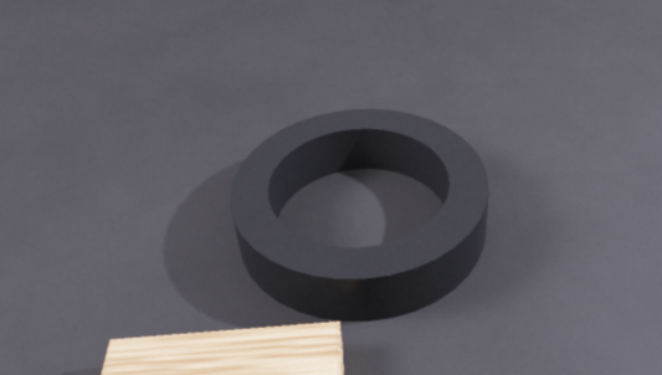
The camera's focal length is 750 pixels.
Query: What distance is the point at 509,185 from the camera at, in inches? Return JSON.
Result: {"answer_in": 13.3}
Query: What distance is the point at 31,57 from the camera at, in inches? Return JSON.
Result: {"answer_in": 18.4}
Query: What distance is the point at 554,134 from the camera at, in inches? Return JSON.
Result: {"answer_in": 14.3}
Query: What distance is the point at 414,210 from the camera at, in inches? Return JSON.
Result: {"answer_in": 13.1}
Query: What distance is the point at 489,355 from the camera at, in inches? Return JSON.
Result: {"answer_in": 10.7}
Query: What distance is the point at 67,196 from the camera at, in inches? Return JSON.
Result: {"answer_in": 14.2}
